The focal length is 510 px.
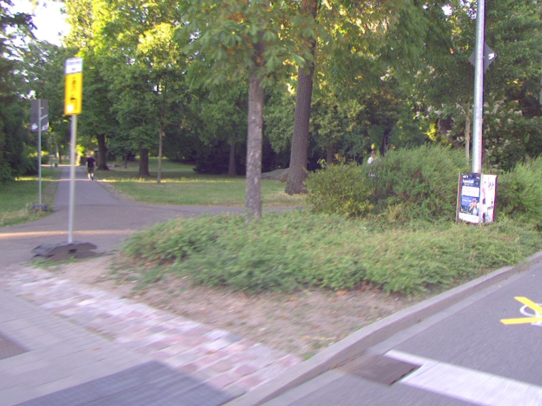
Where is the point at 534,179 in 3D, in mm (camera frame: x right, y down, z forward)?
(5569, -480, 10623)

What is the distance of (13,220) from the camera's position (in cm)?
1252

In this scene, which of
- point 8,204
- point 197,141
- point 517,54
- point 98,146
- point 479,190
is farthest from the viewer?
point 98,146

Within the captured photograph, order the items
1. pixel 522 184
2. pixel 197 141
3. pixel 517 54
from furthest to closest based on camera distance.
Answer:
1. pixel 197 141
2. pixel 517 54
3. pixel 522 184

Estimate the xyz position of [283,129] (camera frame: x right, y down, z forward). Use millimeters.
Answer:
(842, -4654, 33096)

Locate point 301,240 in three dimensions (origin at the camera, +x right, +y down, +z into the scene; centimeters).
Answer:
(39, 45, 655)

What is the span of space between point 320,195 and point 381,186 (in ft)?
4.71

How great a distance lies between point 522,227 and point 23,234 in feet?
29.7

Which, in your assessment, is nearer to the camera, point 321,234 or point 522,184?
point 321,234

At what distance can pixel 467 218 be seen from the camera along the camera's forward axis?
30.7 ft

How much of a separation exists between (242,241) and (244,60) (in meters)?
2.51

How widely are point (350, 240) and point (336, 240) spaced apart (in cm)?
18

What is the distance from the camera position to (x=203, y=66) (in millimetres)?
14730

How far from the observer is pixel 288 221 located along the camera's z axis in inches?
300

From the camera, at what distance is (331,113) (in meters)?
30.0

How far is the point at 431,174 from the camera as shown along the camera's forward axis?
9729 millimetres

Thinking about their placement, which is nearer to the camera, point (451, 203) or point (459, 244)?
point (459, 244)

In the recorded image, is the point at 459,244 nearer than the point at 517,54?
Yes

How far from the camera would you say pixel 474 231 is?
7.94 metres

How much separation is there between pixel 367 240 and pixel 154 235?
2.97m

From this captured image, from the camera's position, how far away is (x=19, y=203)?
51.2 feet

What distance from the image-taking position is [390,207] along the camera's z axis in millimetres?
10136

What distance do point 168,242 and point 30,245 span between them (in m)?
3.30
